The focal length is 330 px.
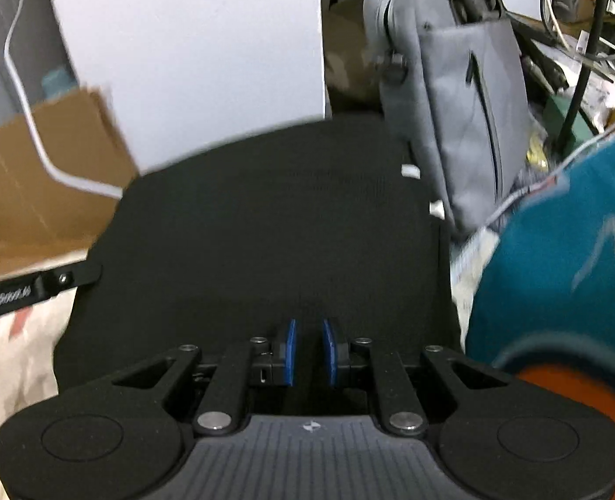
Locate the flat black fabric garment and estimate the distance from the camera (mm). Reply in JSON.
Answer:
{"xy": [272, 224], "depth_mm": 214}

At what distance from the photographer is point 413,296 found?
0.611ft

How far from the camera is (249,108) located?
262 mm

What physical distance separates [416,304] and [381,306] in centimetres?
2.3

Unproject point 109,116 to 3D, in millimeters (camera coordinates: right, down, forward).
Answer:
(-189, -126, 248)

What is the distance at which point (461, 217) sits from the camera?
304 millimetres

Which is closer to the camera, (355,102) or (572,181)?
(572,181)

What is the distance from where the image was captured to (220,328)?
175 millimetres

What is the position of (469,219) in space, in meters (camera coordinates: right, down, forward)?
(0.168, -0.032, 0.307)

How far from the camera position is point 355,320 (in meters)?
0.17

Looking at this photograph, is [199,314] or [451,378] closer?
[451,378]

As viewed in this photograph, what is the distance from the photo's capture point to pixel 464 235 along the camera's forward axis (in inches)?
12.68

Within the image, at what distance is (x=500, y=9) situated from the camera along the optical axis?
0.992ft

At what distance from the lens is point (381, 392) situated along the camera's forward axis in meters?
0.07

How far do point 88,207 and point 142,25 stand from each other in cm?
23.8

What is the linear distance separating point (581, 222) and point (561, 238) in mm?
14

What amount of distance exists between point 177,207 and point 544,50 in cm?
181.2

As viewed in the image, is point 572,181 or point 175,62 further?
point 175,62
